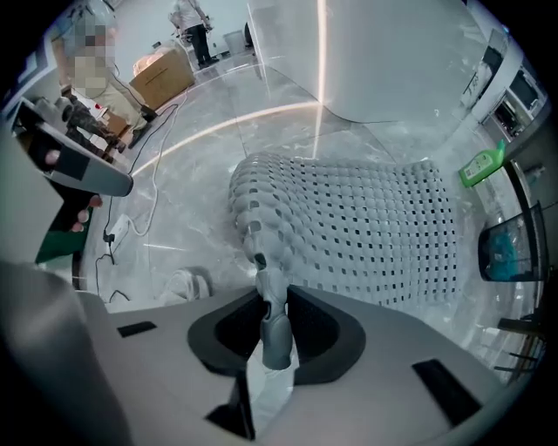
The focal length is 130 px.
I'd like the distance from the camera to pixel (159, 237).
A. 0.215 m
B. 0.332 m
B. 0.332 m
Out of pixel (311, 169) and pixel (290, 114), which one is the farther away?
A. pixel (311, 169)
B. pixel (290, 114)
B. pixel (290, 114)
Is it more than 0.15 m from the camera to pixel (186, 195)?
A. Yes
B. No
A. Yes
How far is pixel (181, 132) from pixel (217, 169)?
A. 0.422 m
B. 0.292 m
A. 0.422 m
Could you estimate how far pixel (217, 169) is from the camera?
A. 1.488 m
B. 3.020 m
C. 0.733 m
D. 0.361 m
D. 0.361 m
